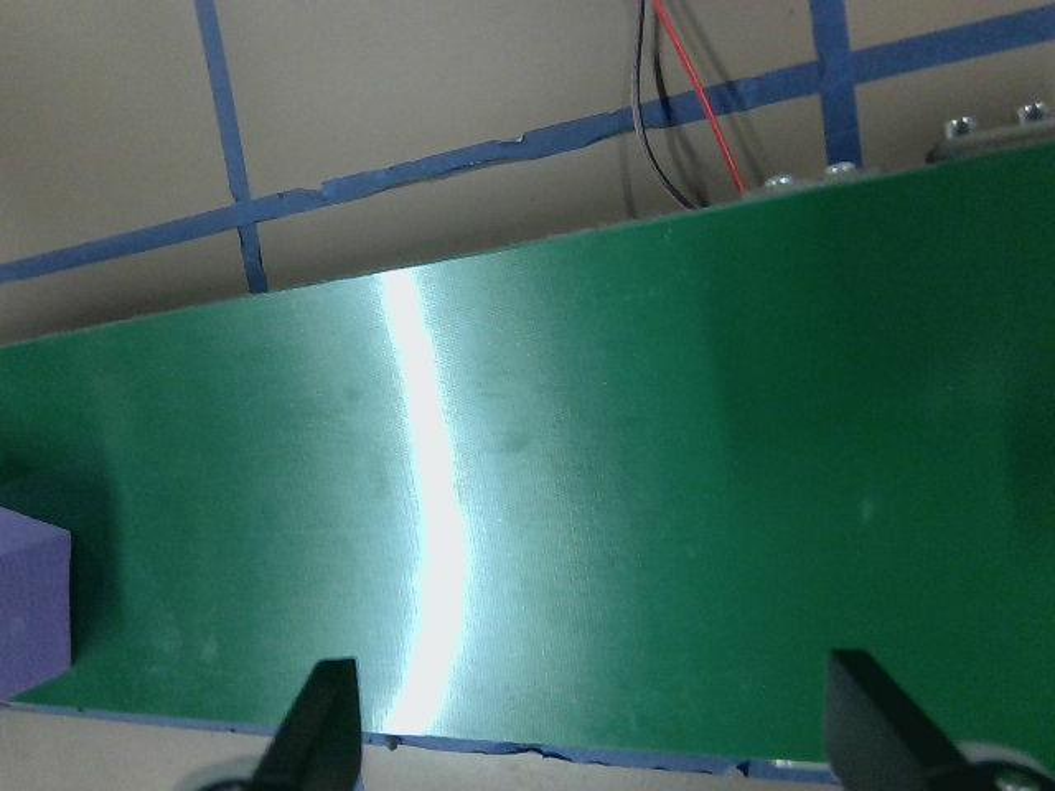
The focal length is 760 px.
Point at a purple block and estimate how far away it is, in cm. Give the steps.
Pixel: (35, 547)
Edge pixels: (35, 519), (35, 684)
Size in pixels = 684 - 519 = 165 px
Physical size: about 6.3 cm
Distance = focal length * physical size / size in pixels = 760 * 6.3 / 165 = 29.0 cm
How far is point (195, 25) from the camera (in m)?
0.32
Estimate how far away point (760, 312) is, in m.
0.19
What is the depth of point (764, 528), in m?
0.20
